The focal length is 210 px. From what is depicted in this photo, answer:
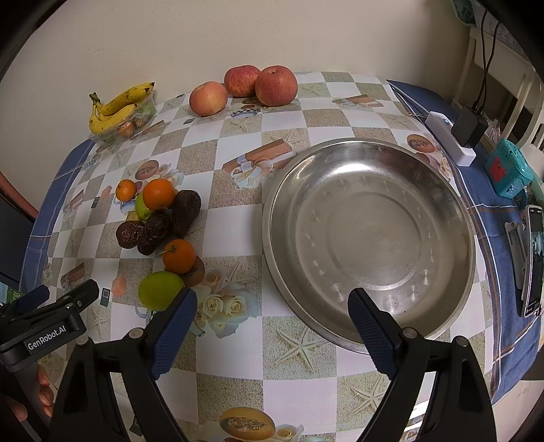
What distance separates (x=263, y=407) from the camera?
0.145 m

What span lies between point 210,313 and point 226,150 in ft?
0.725

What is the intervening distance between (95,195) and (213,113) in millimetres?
292

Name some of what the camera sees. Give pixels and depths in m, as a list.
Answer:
- banana tray [112,135]: 0.359 m
- steel basin [368,238]: 0.206 m
- tabletop [238,217]: 0.238 m

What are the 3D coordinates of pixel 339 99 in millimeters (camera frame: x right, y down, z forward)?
(133, -262, 329)

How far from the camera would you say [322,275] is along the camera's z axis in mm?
197

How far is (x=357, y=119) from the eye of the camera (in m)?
0.276

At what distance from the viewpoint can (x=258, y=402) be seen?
14.8 centimetres

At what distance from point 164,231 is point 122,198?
130mm

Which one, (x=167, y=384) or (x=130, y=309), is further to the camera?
(x=130, y=309)

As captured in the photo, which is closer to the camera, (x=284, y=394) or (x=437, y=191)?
(x=284, y=394)

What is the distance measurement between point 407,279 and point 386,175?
13.2 cm

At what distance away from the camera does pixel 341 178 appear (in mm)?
240

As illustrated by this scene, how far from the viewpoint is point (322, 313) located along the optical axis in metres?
0.180

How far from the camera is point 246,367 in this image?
0.165 m

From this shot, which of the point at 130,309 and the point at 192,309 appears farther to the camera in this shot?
the point at 130,309

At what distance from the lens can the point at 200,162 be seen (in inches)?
11.22

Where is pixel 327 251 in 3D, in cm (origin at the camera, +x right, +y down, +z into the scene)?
(5.8, 1.8, 20.6)
